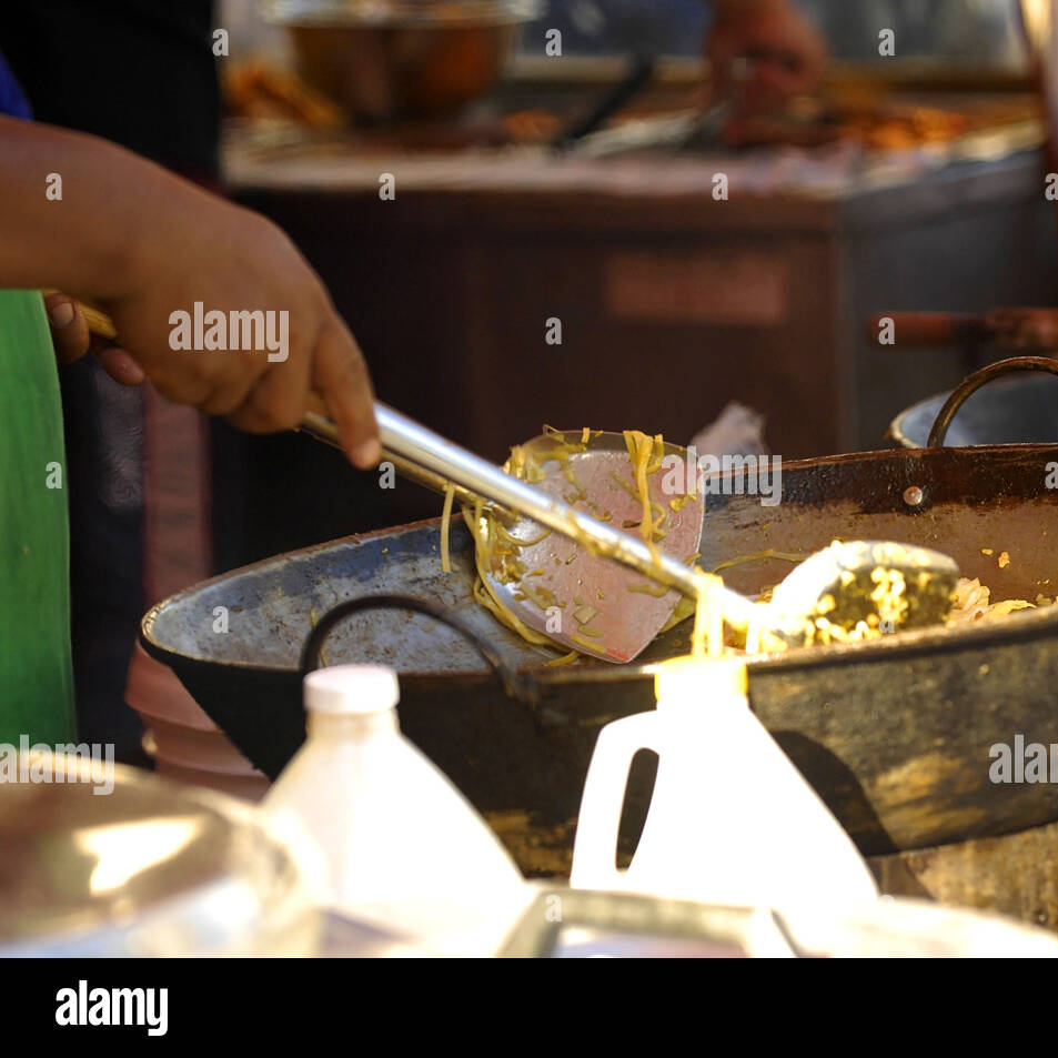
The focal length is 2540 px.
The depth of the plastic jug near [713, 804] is 1.23 m.
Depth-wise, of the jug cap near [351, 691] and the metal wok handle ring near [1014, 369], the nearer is the jug cap.
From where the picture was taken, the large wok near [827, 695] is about 1.28 m away.
